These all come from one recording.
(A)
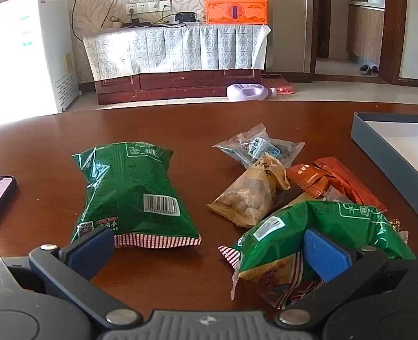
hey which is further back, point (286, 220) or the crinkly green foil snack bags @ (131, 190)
the crinkly green foil snack bags @ (131, 190)

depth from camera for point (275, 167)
roughly 302 millimetres

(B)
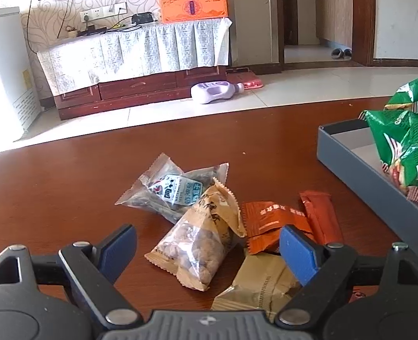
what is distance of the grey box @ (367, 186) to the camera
roughly 247 millimetres

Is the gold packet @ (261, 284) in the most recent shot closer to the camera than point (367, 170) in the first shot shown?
yes

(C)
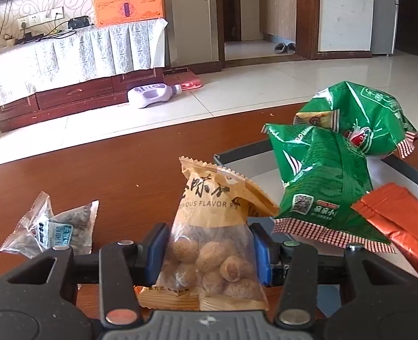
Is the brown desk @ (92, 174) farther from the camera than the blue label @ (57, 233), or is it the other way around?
the brown desk

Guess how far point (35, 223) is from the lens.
roughly 236 millimetres

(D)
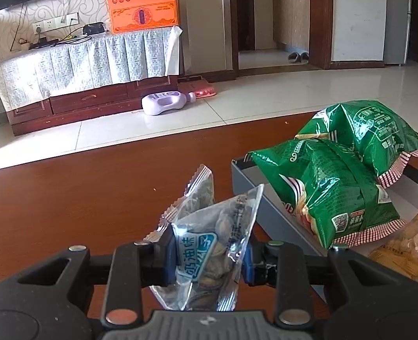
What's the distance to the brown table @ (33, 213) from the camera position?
roughly 301 millimetres

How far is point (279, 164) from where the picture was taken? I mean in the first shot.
roughly 305 millimetres

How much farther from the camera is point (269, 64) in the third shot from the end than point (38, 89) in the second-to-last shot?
685 millimetres

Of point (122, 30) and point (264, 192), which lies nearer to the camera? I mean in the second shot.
point (264, 192)

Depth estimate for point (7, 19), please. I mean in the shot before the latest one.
roughly 1500 millimetres

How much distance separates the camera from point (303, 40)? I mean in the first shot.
roughly 2151 millimetres

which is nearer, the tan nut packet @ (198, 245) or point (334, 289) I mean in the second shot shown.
point (334, 289)

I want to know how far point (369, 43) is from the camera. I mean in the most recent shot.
roughly 2508 millimetres

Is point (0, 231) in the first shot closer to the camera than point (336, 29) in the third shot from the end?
yes

